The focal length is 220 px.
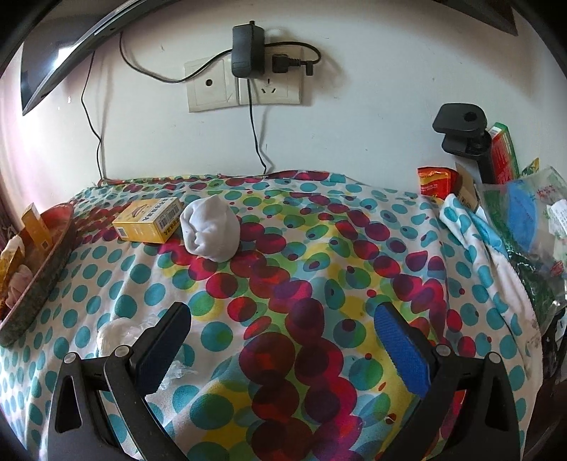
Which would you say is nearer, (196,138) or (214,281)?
(214,281)

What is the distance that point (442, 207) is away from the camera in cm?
23.4

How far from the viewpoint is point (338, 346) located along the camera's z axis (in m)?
0.136

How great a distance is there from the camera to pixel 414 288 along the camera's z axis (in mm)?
167

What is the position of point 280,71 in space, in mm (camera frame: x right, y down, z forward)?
(-3, -216, 218)

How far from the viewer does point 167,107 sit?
271mm

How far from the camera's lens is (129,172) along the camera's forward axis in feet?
1.193

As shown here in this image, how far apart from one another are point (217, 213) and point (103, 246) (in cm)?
18.9

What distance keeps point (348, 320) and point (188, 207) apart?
174mm

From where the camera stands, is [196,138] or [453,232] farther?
[196,138]

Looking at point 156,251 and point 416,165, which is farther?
point 416,165

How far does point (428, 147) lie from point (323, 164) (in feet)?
0.568

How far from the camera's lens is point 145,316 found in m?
0.153

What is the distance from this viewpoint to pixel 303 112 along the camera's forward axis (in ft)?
0.864

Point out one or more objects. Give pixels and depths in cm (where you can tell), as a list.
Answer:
- dotted cloth (291, 270): 19.2 cm
- table (319, 248): 19.7 cm
- basin (39, 262)
- balled white sock (211, 231): 18.0 cm
- yellow box (149, 220): 19.8 cm

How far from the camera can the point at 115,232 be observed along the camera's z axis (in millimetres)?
244

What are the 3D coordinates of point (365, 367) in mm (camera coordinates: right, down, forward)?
(56, 86, 122)

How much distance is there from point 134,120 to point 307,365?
449 millimetres
